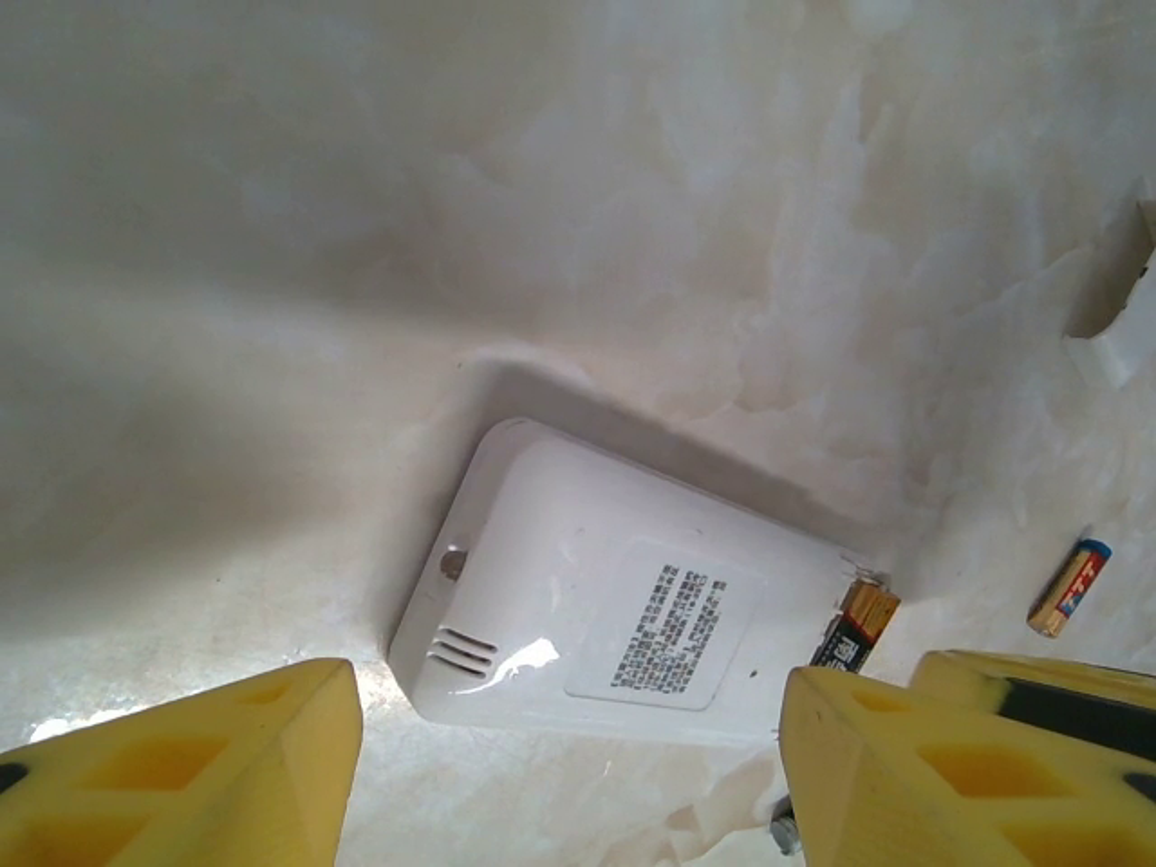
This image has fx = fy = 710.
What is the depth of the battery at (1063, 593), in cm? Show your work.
Actual size ≈ 4.2 cm
Opposite edges: (1039, 630), (1098, 542)
Size in pixels = √((1098 − 1039)² + (630 − 542)²) = 106 px
Depth = focal length × actual size ÷ size in pixels = 710 × 4.2 ÷ 106 = 28.1 cm
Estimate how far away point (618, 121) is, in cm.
12.3
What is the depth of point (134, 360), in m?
0.095
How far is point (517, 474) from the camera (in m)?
0.118
